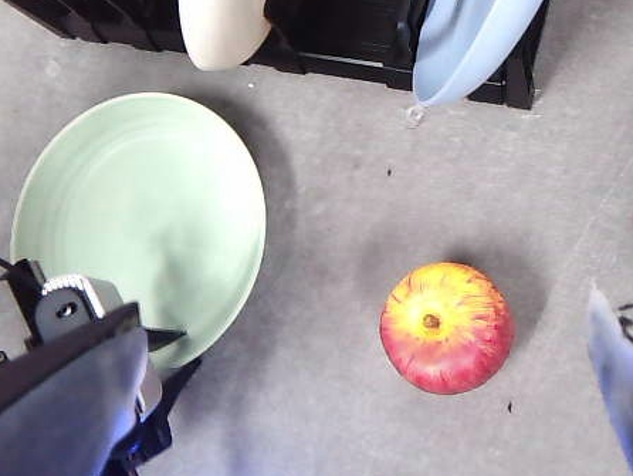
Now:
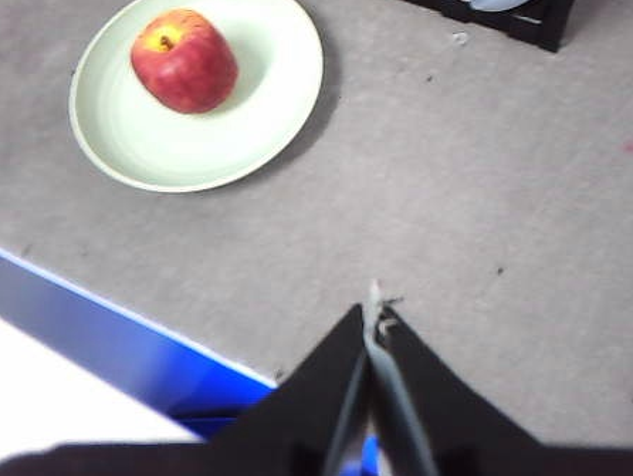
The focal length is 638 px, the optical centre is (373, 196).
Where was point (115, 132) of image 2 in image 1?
hidden
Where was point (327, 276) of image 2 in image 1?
[318, 439]
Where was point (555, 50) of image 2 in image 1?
[529, 106]
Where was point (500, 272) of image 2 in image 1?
[509, 408]
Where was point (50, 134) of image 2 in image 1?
[12, 315]
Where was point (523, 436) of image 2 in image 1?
on the gripper
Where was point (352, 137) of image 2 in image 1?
[317, 262]
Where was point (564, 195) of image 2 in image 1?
[568, 298]
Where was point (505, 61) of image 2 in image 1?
[473, 132]
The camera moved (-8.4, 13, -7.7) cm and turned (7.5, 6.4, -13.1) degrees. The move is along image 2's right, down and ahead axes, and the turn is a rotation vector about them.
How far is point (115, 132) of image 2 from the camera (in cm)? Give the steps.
Match in image 1: hidden, so can't triangulate
Estimated depth ≈ 49.8 cm
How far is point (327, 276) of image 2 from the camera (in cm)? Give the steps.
Match in image 1: (318, 439)
Lens distortion: small
Without the rotation = (318, 439) rotated by (-7.5, -6.4, 13.1) degrees = (171, 517)
Parallax in y = 517 - 276 = 241 px
Pixels from centre = 517 - 196 = 321 px
Depth = (focal length * move down - pixels from centre * move ahead) / parallax = (638 * 13 - 321 * (-7.7)) / 241 = (8294 - (-2471.7)) / 241 = 10765.7 / 241 = 44.7 cm
